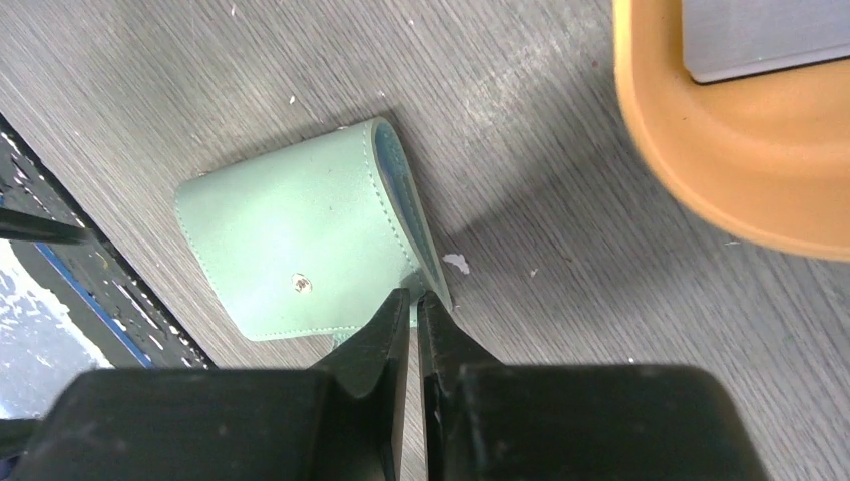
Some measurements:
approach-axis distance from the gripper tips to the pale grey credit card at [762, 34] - 0.3 inches
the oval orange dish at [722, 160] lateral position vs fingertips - right 2.7 inches
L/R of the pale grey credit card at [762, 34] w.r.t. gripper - right
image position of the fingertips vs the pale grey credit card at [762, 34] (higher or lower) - lower
